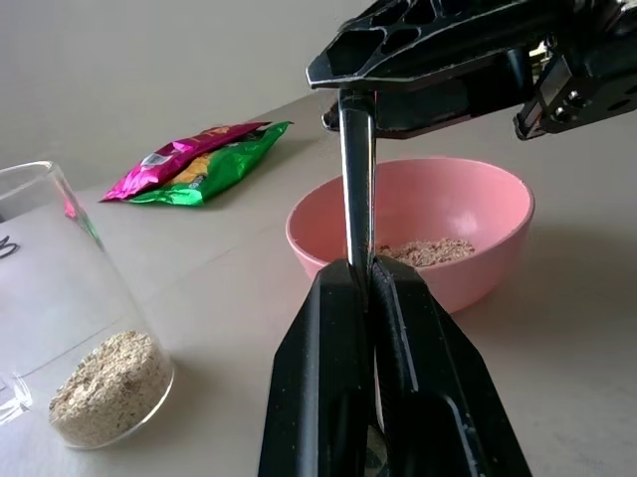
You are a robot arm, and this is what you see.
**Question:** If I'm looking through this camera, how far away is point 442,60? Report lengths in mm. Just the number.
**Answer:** 89

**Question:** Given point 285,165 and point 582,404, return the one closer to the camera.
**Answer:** point 582,404

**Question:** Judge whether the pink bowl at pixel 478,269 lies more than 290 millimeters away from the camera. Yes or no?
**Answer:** No

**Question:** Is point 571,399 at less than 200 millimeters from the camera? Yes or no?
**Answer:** Yes

